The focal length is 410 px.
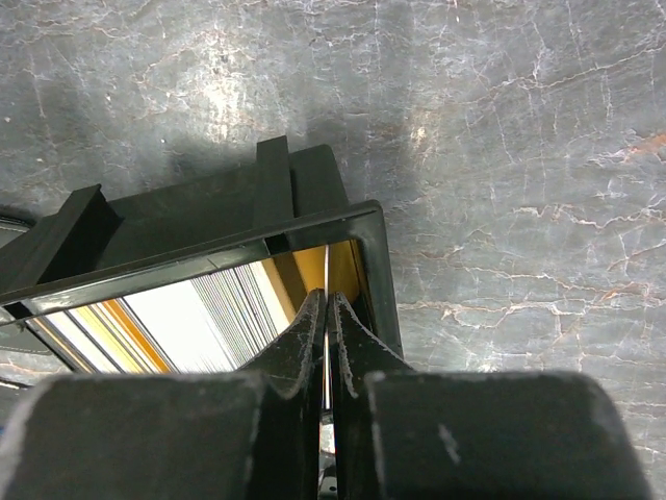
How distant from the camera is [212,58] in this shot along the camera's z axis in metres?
0.206

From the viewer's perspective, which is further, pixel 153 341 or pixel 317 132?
pixel 317 132

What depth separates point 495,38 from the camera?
0.189 metres

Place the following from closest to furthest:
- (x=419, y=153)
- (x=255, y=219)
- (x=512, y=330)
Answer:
(x=255, y=219)
(x=419, y=153)
(x=512, y=330)

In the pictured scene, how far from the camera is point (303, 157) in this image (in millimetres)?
183

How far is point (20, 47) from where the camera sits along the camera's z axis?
0.214 meters

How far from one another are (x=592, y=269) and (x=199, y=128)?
237 millimetres

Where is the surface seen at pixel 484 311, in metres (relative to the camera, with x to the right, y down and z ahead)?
(0.096, 0.038, 0.255)

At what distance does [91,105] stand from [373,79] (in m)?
0.156

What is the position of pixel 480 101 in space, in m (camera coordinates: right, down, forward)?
(0.074, -0.075, 0.202)

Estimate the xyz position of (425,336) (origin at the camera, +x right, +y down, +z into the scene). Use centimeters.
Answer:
(6.2, 5.6, 26.8)

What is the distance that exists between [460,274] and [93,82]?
0.233m

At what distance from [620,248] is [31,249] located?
0.294 metres

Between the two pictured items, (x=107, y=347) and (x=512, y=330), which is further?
(x=512, y=330)

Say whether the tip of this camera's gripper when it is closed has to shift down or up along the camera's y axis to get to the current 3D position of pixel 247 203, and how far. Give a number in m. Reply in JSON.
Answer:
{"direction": "up", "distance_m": 0.038}

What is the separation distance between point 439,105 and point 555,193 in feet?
0.260

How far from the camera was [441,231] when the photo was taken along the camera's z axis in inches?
9.22

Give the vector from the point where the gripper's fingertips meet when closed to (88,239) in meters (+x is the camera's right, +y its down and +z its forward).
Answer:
(-0.102, -0.023, 0.024)

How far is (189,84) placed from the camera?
213mm

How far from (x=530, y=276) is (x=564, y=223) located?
0.036 meters

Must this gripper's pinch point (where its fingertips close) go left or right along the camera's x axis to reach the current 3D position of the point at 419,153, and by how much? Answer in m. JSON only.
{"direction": "right", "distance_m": 0.049}

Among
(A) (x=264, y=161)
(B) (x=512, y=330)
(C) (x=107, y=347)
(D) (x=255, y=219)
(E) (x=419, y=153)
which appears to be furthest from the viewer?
(B) (x=512, y=330)

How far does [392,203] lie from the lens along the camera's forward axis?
0.230m

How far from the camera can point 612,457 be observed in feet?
0.098

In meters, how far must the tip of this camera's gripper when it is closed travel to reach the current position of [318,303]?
0.021

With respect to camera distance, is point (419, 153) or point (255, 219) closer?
point (255, 219)

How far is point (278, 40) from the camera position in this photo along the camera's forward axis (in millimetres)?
199
